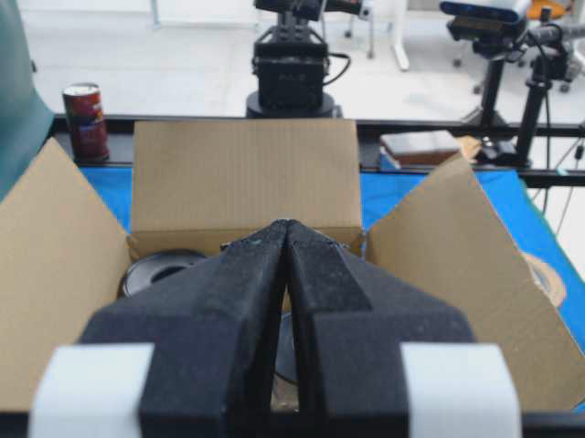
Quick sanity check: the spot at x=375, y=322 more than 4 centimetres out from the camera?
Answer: yes
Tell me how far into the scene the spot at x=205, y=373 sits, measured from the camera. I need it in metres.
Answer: 0.067 metres
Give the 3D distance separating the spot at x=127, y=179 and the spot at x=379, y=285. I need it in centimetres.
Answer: 75.4 centimetres
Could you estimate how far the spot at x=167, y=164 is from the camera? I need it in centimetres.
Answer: 52.2 centimetres
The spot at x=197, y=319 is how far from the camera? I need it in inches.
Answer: 3.0 inches
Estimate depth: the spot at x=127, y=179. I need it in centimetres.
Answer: 81.0 centimetres
